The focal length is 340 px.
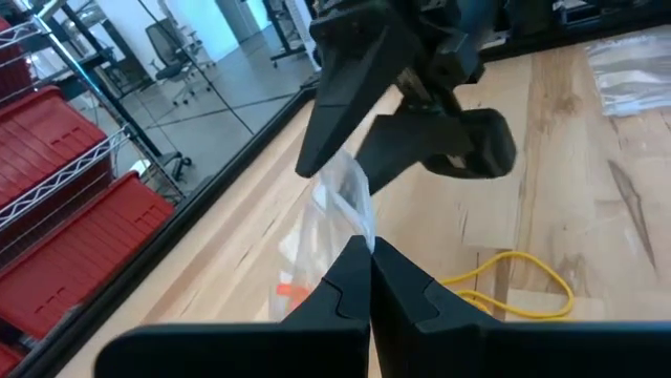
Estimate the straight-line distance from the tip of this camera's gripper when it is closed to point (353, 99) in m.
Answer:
0.073

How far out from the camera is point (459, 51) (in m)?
0.158

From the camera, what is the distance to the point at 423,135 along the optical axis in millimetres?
182

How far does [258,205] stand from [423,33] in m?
0.289

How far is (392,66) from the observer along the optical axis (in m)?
0.152

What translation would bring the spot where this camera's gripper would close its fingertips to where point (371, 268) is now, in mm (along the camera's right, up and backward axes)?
(-2, 1, 28)

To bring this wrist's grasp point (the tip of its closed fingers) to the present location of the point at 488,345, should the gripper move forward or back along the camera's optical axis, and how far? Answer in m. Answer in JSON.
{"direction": "back", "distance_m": 0.072}

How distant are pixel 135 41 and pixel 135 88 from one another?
606 millimetres

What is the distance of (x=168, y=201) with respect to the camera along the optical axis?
4.066ft

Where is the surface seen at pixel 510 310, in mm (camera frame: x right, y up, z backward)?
(98, -67, -193)

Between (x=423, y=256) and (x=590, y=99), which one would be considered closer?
(x=423, y=256)

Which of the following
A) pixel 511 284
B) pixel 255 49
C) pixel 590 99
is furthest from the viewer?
pixel 255 49

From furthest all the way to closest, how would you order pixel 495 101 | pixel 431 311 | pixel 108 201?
pixel 108 201
pixel 495 101
pixel 431 311

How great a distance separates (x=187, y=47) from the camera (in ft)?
15.782

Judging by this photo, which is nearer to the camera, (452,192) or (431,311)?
(431,311)

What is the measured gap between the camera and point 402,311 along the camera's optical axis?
0.065m

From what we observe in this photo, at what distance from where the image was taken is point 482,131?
19.7cm

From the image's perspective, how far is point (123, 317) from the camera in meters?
0.334

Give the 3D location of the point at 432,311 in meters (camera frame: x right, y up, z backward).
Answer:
(0.017, -0.021, -0.060)

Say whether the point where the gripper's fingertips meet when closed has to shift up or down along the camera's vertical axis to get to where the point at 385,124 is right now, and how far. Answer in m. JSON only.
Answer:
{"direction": "up", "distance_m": 0.058}

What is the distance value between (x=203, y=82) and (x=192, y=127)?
1369 millimetres

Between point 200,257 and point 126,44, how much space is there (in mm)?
5234

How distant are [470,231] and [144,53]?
5385 millimetres

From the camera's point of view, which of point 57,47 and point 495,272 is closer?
point 495,272

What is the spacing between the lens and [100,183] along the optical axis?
1134 mm

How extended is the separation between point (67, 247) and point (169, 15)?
181.23 inches

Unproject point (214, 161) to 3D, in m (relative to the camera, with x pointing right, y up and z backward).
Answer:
(-0.974, 0.245, -2.670)
